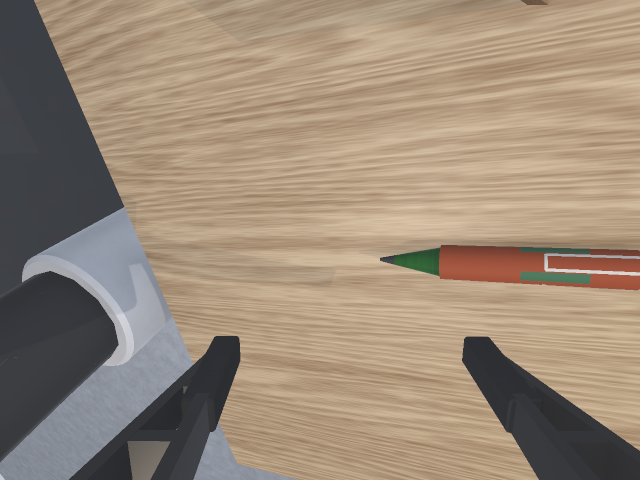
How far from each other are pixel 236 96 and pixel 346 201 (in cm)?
6.4

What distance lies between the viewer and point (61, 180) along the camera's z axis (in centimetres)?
51.3

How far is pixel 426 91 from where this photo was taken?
0.465ft

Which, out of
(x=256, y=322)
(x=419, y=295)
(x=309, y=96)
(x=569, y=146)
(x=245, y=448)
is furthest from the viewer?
(x=245, y=448)

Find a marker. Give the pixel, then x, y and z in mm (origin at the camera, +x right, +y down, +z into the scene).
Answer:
[528, 265], at (75, 9, 145)

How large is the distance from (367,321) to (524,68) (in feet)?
0.417

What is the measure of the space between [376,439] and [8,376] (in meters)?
0.198

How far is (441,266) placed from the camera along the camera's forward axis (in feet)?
0.515

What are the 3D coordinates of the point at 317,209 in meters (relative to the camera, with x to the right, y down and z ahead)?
(-0.001, -0.014, 0.181)

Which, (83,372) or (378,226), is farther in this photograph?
(83,372)

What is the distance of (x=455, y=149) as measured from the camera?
0.148 metres

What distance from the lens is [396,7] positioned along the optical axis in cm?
13.3

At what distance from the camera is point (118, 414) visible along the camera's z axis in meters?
2.378

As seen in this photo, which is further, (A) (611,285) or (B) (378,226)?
(B) (378,226)

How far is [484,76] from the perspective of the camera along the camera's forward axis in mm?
133

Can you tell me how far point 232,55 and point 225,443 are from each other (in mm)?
2278

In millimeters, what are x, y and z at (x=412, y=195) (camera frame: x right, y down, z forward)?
(37, -18, 162)

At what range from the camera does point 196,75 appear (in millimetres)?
171
